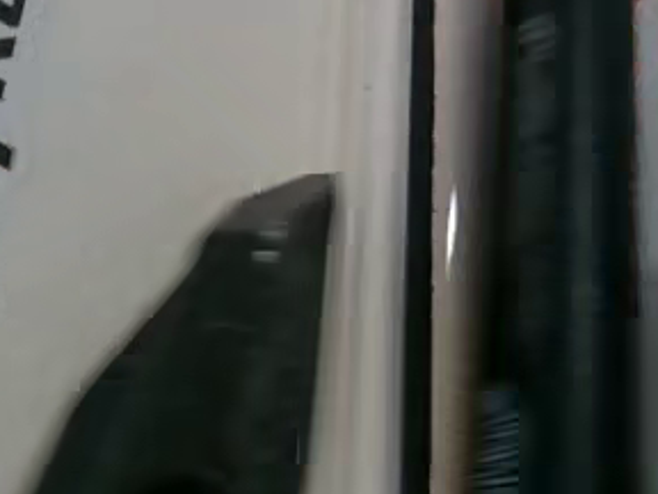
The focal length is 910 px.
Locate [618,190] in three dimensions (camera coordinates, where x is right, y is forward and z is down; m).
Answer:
(0.032, 0.097, -0.006)

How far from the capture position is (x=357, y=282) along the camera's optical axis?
0.344ft

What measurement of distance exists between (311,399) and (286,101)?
3.4 cm

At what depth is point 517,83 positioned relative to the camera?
10.5 cm

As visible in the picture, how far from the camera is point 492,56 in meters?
0.124

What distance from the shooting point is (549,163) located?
98 millimetres

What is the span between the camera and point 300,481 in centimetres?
9.7

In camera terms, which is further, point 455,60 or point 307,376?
point 455,60

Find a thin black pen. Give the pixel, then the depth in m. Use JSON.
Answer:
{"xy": [416, 158], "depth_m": 0.116}

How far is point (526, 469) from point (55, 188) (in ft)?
0.171

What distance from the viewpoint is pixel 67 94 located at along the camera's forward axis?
3.60 inches

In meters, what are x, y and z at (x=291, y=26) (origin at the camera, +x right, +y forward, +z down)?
(-0.005, 0.110, -0.027)

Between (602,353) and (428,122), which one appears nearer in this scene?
(602,353)

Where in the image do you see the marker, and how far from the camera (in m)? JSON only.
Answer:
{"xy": [565, 158], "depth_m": 0.098}

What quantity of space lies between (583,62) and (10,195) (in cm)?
6.3

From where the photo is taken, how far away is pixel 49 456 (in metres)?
0.078

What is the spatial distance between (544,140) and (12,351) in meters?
0.058

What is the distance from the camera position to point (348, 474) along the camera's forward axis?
0.099m

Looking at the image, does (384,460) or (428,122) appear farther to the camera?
(428,122)
